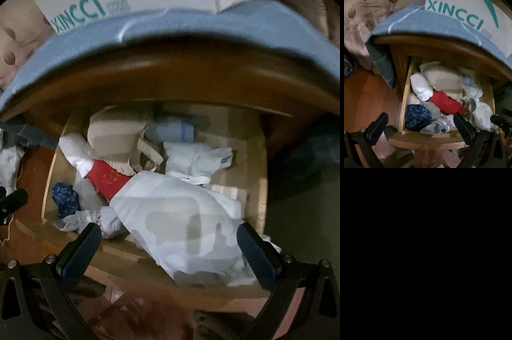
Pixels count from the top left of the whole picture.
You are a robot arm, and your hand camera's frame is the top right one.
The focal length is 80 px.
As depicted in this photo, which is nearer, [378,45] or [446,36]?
[446,36]

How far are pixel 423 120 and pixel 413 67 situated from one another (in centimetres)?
17.0

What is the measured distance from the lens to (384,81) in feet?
1.834

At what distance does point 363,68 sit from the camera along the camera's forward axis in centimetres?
57.5

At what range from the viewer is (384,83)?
549 mm

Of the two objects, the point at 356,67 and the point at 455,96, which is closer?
the point at 455,96

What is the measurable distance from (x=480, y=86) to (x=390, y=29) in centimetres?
43.4

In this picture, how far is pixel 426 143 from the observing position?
12.0 centimetres

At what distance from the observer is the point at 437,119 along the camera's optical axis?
0.216 meters

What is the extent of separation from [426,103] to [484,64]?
0.207 metres

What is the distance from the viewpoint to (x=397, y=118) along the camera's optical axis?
0.456 m

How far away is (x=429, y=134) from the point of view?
0.177 m

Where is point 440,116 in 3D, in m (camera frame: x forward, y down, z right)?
(0.232, 0.102, 0.041)

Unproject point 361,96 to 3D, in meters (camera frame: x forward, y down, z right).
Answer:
(0.460, 0.096, -0.527)

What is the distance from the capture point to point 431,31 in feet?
0.272

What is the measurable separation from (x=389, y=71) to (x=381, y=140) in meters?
0.474

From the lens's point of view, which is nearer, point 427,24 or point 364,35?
point 427,24
